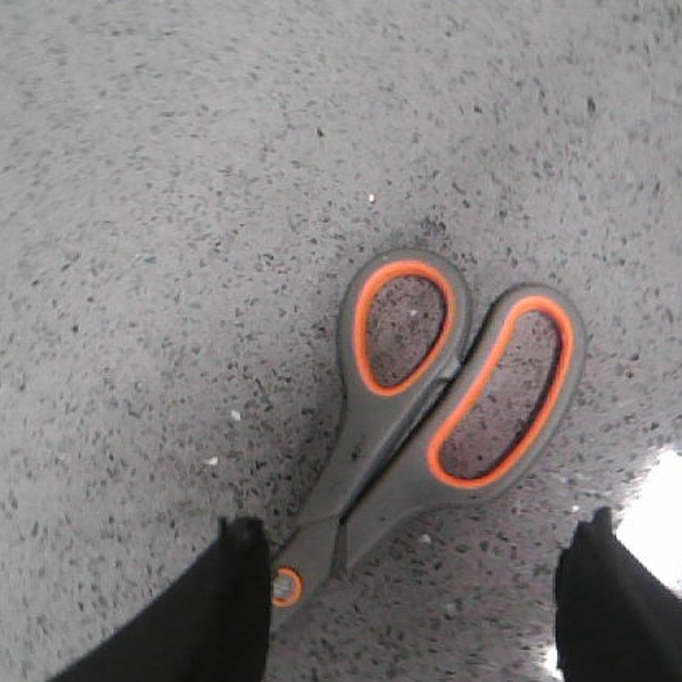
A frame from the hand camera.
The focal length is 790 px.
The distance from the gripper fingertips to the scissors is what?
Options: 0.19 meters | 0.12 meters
0.12 meters
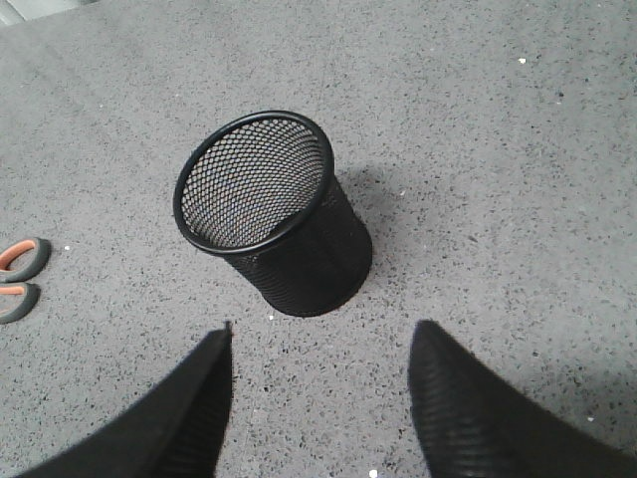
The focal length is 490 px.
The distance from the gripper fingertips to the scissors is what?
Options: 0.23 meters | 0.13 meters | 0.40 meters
0.40 meters
